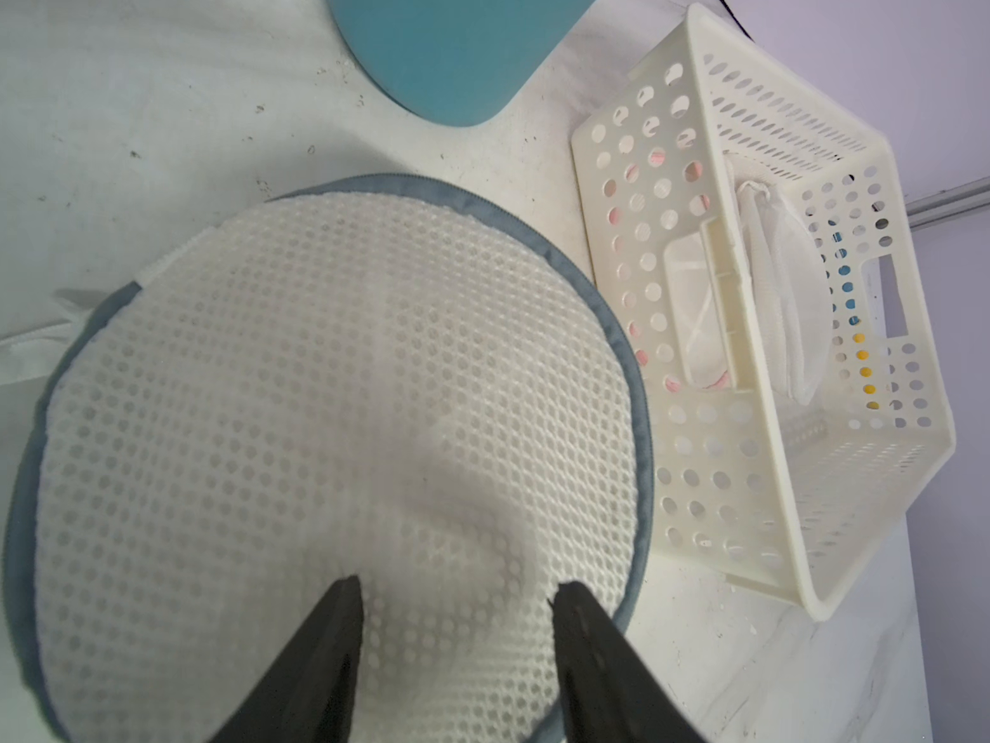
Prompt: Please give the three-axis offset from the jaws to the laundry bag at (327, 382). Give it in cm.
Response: Should be 3.3 centimeters to the left, 3.8 centimeters up and 2.7 centimeters forward.

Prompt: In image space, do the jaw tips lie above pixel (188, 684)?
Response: Yes.

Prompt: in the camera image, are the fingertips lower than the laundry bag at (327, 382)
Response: Yes.

